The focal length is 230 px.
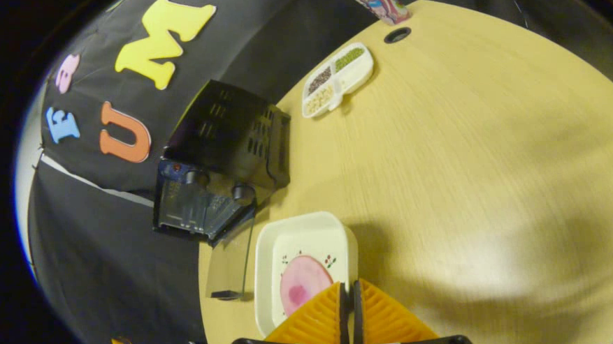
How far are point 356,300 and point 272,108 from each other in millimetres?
437

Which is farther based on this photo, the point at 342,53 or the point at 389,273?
the point at 342,53

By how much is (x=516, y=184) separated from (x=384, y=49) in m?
0.316

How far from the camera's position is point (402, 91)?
9.50 inches

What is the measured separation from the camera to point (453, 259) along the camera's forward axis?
12.9 cm

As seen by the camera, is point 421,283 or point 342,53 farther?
point 342,53

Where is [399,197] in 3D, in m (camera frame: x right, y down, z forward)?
(0.085, 0.026, 0.193)

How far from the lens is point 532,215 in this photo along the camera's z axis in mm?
91

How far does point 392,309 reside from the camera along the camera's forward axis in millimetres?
90

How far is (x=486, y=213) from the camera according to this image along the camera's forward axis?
12.3 centimetres

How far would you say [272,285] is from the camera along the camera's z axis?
217 millimetres

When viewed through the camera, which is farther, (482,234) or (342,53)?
(342,53)

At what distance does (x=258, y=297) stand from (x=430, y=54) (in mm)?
392

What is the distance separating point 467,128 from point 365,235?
0.503ft

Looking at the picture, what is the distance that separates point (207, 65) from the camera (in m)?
0.549

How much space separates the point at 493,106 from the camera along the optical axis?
0.142 meters

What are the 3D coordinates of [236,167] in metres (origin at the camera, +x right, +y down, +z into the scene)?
(-0.102, -0.010, 0.317)
